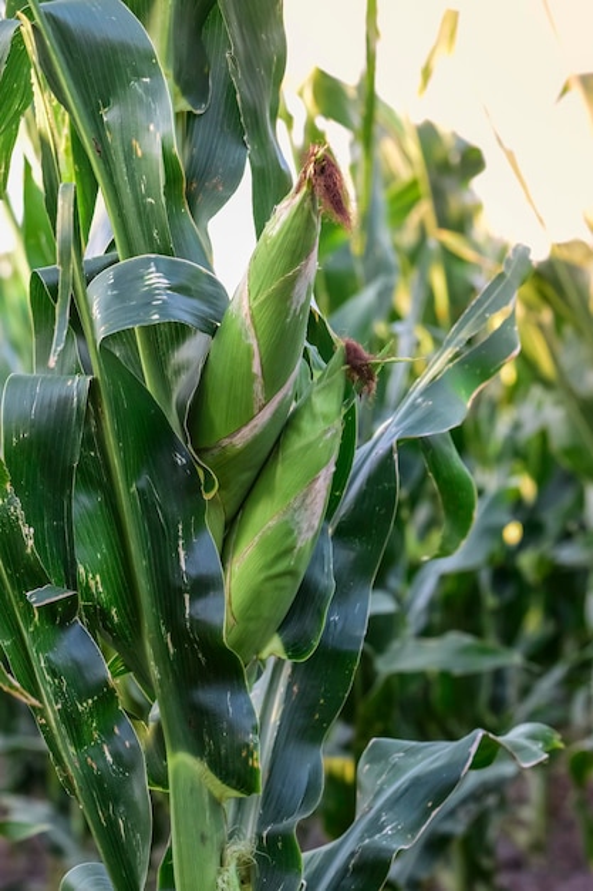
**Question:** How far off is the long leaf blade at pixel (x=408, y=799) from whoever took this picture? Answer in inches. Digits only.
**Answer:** 34.7

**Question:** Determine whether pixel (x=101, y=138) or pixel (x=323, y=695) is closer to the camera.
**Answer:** pixel (x=101, y=138)

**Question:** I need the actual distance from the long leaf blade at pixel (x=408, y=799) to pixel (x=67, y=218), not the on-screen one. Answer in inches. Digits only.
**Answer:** 17.2

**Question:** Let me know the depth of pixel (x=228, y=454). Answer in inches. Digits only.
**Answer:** 27.9

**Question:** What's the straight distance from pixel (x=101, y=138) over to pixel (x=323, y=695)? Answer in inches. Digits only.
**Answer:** 14.1

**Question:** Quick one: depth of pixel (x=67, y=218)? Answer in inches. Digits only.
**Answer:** 27.1

